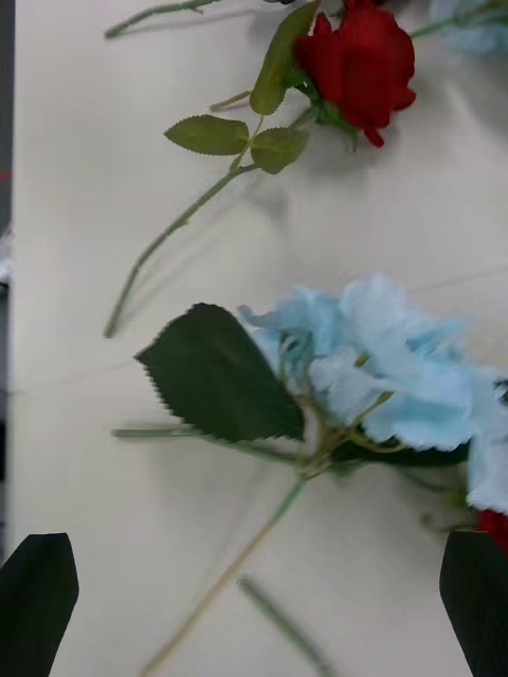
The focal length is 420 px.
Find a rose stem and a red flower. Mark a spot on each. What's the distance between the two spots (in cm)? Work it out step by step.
Rose stem: pixel (301, 482), depth ~ 26.6 cm
Red flower: pixel (369, 67), depth ~ 26.2 cm
Offset in the image plane ~ 26.9 cm
Depth offset = 26.6 - 26.2 = 0.4 cm
Total distance = sqrt(offset in the image plane**2 + depth offset**2) = sqrt(26.9**2 + 0.4**2) = 26.9 cm
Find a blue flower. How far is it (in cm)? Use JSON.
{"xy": [323, 349], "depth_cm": 22.0}
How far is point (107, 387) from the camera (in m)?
0.328
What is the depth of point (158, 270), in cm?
34.5
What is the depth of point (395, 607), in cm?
23.8
